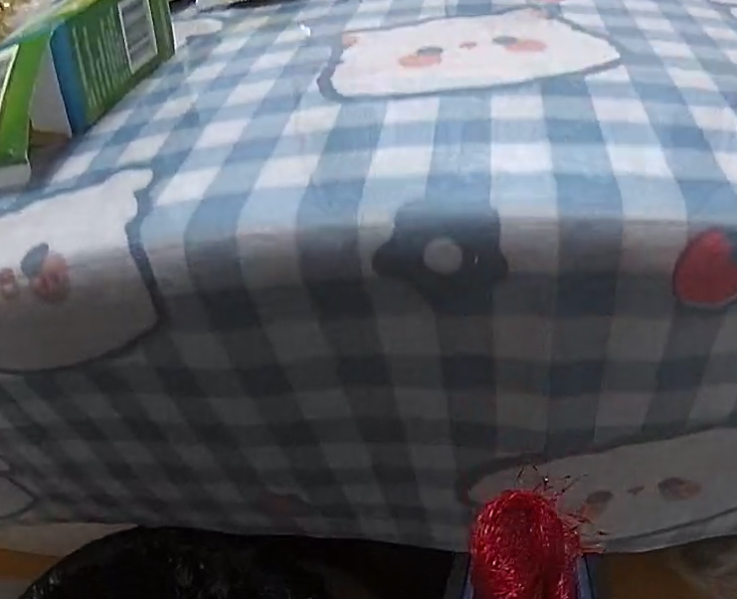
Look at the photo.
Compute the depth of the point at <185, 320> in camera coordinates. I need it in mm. Around 162 millimetres.
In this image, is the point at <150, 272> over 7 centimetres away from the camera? Yes.
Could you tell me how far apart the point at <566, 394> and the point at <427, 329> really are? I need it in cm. Looks like 4.5 centimetres.
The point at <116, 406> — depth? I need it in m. I'd say 0.199 metres.
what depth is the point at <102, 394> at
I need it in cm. About 19.5 centimetres from the camera.
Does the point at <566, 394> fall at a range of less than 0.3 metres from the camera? Yes.
